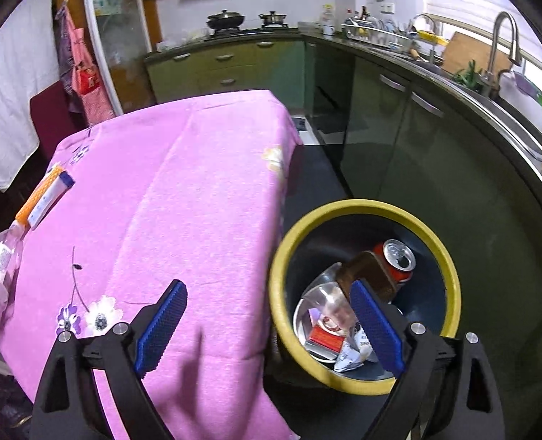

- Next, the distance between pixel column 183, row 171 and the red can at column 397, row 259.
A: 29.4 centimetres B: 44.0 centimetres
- A
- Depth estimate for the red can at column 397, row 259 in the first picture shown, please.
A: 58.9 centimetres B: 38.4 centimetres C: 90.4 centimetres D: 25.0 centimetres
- D
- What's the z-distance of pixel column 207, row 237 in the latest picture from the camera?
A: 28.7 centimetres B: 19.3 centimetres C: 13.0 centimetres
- B
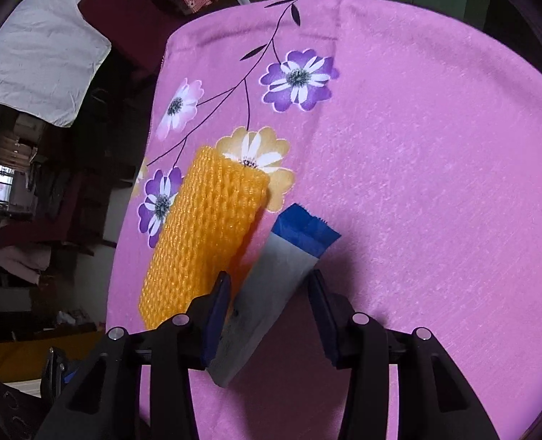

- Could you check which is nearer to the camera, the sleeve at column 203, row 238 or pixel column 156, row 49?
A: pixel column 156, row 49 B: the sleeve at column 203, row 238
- B
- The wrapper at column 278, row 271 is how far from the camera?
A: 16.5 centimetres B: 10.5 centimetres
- B
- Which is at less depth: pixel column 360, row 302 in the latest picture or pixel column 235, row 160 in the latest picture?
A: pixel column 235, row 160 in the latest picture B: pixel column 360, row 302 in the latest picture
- B
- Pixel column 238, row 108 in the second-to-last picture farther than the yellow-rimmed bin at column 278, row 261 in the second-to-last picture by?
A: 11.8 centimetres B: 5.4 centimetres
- A
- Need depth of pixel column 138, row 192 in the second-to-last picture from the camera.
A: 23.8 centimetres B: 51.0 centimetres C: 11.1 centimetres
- A
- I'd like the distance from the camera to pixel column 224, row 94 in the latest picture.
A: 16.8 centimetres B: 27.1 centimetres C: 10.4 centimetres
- A
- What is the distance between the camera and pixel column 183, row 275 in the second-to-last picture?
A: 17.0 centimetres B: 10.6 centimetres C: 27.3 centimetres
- A
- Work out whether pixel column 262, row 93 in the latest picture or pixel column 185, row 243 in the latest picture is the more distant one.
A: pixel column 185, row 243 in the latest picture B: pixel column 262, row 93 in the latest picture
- B
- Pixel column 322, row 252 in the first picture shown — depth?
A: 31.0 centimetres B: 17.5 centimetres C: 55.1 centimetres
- A
